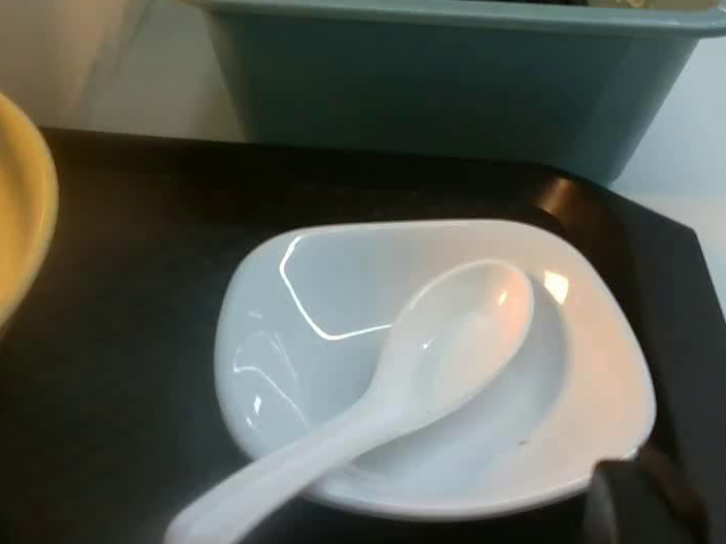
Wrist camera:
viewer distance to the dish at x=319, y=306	0.31 m.
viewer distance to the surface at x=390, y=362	0.29 m.
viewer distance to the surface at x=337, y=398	0.29 m.
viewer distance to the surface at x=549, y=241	0.32 m.
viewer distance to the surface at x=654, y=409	0.27 m.
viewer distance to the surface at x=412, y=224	0.33 m.
